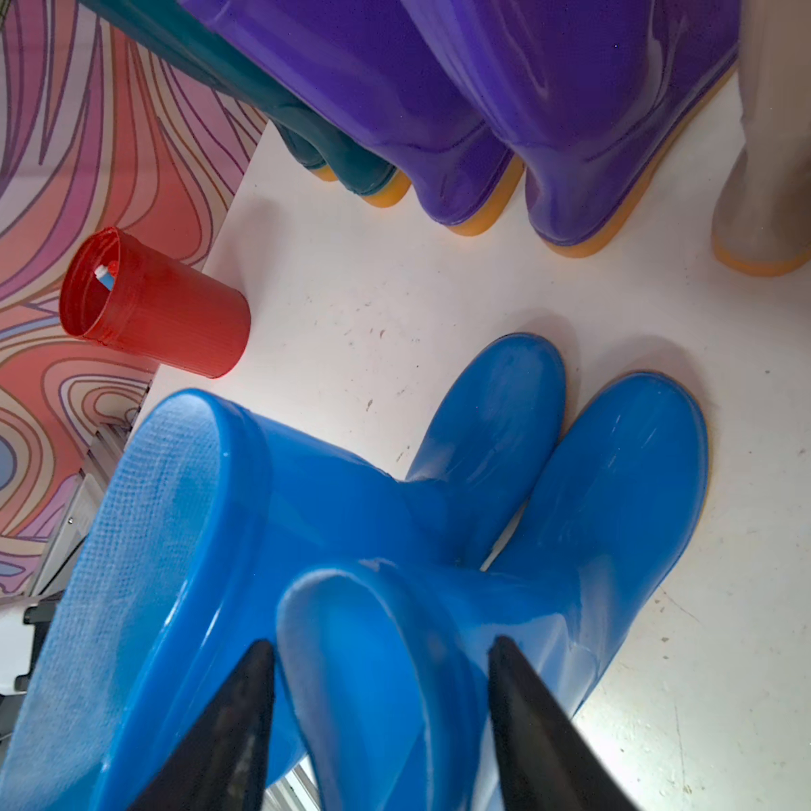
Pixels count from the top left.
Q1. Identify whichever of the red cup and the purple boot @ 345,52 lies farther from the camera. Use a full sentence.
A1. Between the red cup and the purple boot @ 345,52, the one lying at greater depth is the red cup.

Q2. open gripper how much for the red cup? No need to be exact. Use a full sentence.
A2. From the image, the width of the red cup is estimated at 4 inches.

